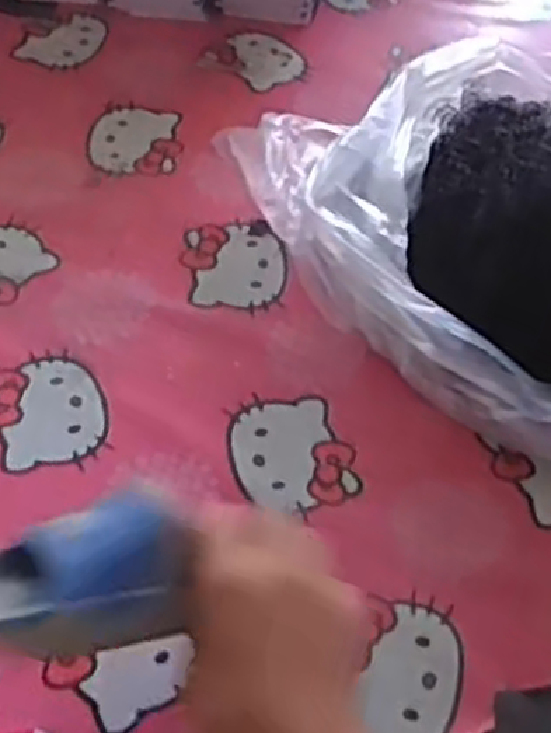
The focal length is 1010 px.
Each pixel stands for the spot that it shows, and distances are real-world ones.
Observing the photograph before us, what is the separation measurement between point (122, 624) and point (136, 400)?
0.23 meters

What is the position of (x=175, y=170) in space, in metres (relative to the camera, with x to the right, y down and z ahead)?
(-0.078, -0.154, 0.788)

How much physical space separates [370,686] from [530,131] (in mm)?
379

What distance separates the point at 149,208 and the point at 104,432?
195 mm

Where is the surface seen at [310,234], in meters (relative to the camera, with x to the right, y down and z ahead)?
(0.023, -0.086, 0.655)

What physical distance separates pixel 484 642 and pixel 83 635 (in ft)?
0.76

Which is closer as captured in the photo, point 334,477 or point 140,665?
point 140,665

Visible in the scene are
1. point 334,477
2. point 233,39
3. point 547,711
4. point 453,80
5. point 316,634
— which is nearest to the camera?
point 316,634

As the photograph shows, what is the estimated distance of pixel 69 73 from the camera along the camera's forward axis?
2.807 ft

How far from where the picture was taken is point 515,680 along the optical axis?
55.9 cm

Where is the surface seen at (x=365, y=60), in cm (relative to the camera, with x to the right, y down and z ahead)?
(7.9, -27.2, 87.5)

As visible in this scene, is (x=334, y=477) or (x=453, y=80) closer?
(x=334, y=477)

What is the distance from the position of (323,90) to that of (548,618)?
476mm

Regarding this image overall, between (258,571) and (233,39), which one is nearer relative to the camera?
(258,571)

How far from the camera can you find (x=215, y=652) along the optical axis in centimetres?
45.2

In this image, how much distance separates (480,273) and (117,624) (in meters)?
0.30

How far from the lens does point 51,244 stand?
74.3 cm

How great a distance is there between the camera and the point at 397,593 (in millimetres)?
591

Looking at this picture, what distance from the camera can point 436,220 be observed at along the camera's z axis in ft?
2.09

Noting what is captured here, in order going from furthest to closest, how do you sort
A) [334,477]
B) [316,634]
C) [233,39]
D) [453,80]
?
[233,39], [453,80], [334,477], [316,634]

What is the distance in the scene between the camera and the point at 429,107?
2.306 ft

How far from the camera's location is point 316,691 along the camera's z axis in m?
0.43

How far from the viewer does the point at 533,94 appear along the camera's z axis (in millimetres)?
760
